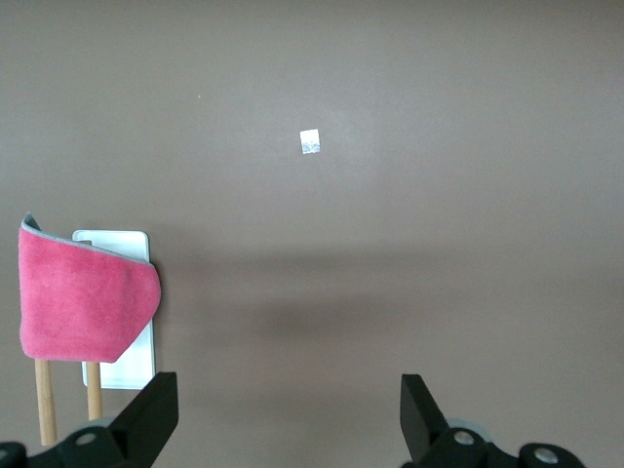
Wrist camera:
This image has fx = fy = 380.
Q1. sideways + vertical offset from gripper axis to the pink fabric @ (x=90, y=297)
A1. left 25.2 cm, down 3.1 cm

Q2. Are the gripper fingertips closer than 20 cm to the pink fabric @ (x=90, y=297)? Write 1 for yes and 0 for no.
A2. 0

